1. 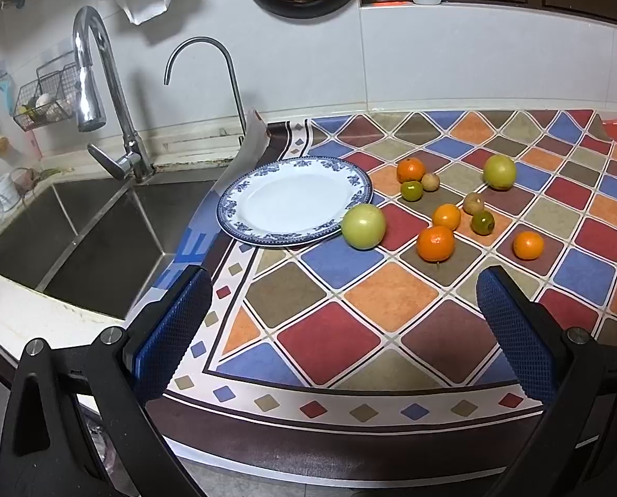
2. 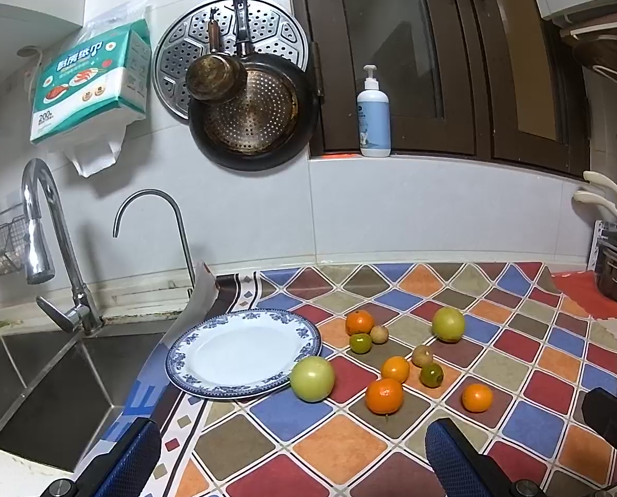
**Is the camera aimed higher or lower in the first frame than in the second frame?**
lower

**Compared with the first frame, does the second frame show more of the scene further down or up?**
up

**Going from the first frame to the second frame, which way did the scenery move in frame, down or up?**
down

